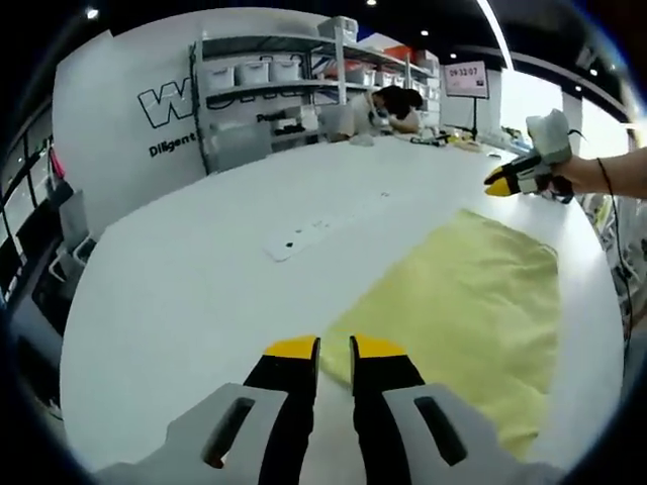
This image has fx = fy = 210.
The surface at (201, 345) is at a depth of 16.4 cm.
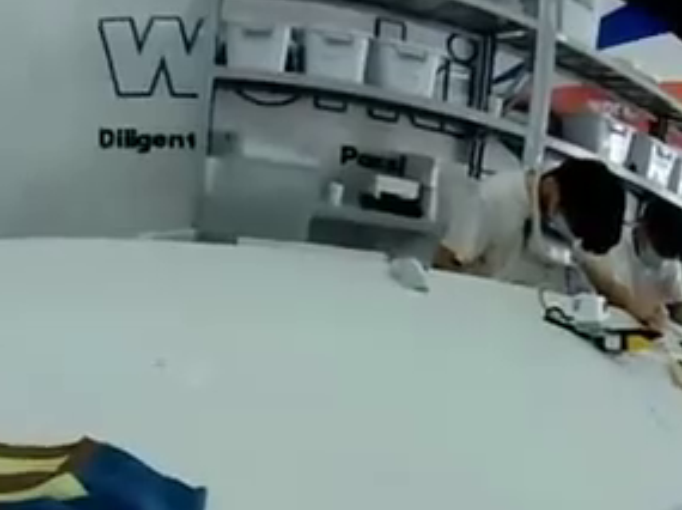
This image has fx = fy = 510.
The surface at (149, 73) is at a depth of 244.1 cm.
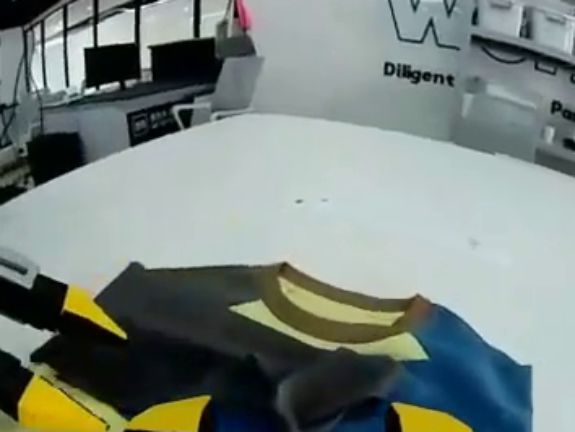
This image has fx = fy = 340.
The surface at (250, 418) is at a depth of 16.6 cm.
